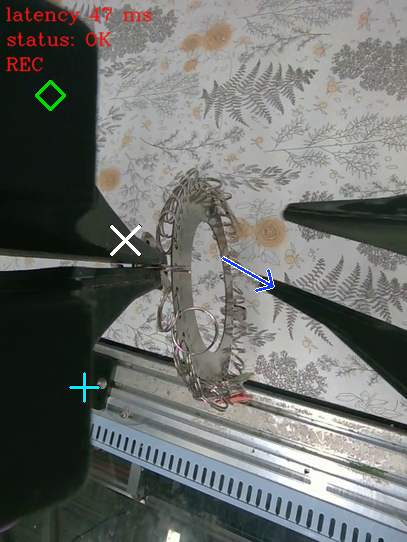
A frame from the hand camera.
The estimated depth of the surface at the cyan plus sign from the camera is 3 cm.
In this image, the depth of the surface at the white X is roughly 10 cm.
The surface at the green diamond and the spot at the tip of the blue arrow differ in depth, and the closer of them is the surface at the green diamond.
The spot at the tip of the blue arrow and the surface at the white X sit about 6 cm from each other.
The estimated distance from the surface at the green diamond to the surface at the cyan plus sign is 3 cm.
